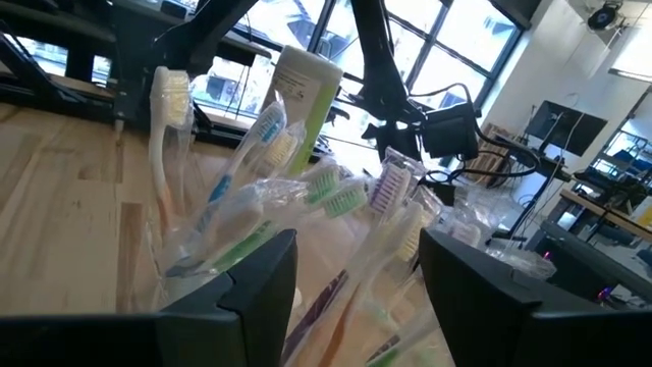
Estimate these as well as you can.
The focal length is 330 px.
Kindly provide the distance between the spot at [79, 202] and the spot at [508, 119]. I need it in mm. Leave out the unit.
5601

So how far is the spot at [62, 114] from the spot at [561, 171]? I need it in mm. Leave out the unit.
3933

how far between the spot at [591, 64] and the spot at [107, 263]
I need it in mm. Leave out the unit.
6564

